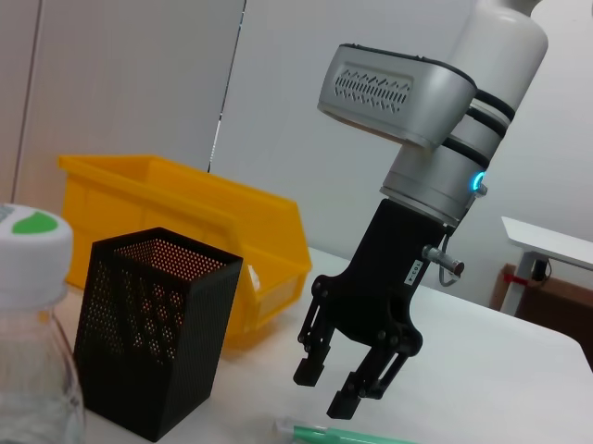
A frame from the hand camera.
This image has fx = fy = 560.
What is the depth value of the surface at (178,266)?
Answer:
40.9 centimeters
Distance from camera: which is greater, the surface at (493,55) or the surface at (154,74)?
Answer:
the surface at (154,74)
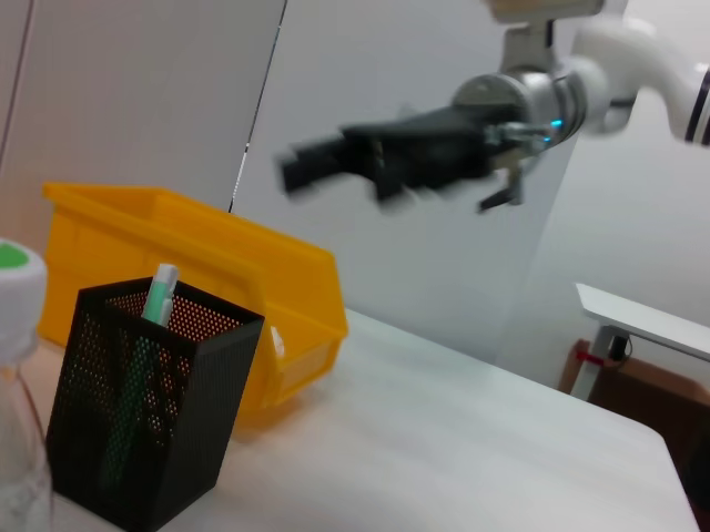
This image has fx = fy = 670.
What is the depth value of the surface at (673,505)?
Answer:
58.8 centimeters
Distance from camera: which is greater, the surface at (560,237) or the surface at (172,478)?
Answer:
the surface at (560,237)
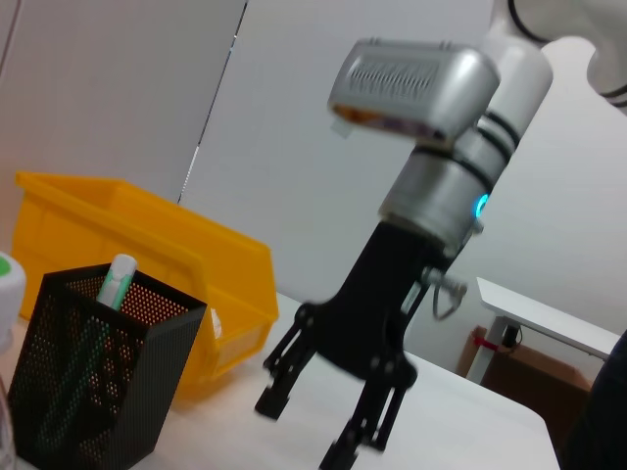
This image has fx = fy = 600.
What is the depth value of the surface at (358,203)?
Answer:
88.9 centimeters
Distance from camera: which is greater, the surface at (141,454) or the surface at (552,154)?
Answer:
the surface at (552,154)
